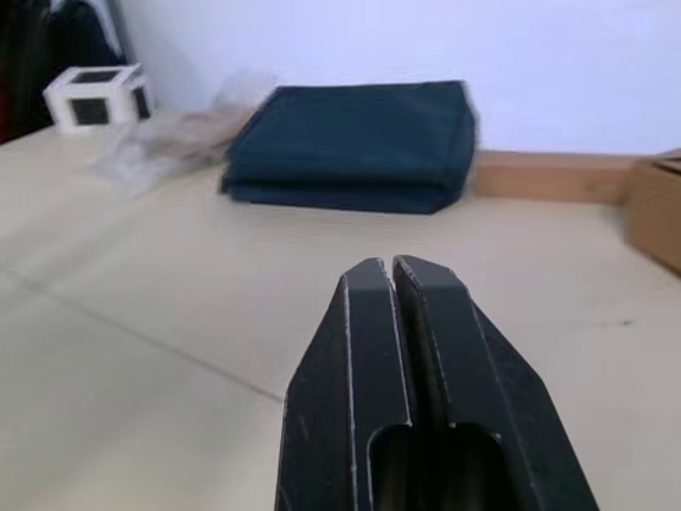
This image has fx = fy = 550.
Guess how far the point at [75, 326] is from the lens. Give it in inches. Looks like 15.5 in.
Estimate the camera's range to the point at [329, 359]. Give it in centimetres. 6.8 cm from the camera.
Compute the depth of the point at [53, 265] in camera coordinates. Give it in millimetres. It's 479 mm away.
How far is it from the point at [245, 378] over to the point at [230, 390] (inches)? Straight line: 0.5 in.
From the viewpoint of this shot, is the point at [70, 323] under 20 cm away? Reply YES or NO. NO
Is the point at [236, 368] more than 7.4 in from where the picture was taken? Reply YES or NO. YES
